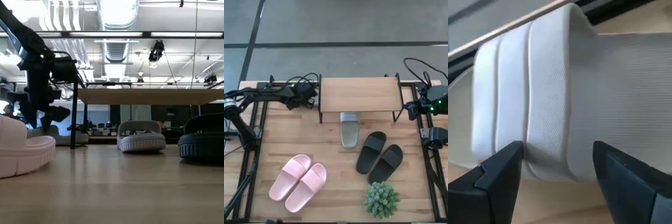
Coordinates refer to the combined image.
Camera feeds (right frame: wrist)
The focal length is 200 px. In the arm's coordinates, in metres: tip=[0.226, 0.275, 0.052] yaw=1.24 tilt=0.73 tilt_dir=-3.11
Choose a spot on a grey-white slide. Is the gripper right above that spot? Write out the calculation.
Grey-white slide: pixel (524, 93)
Going straight down, the gripper lands at: (557, 149)
Gap right in the picture ≈ -0.017 m
Gap up in the picture ≈ 0.032 m
Picture right, in the arm's axes = (cos(yaw), sin(yaw)) = (cos(1.24), sin(1.24)) = (0.325, 0.946)
Picture up, in the arm's axes = (-sin(yaw), cos(yaw)) = (-0.946, 0.325)
Move = gap right × picture right + gap up × picture up = -0.017 × (0.325, 0.946) + 0.032 × (-0.946, 0.325) = (-0.036, -0.006) m
New position = tip + move = (0.226, 0.275) + (-0.036, -0.006) = (0.190, 0.269) m
Distance to move = √((-0.036)² + (-0.006)²) = 0.036 m
Lined up (within 0.02 m)? 0.036 ≥ 0.02, so no
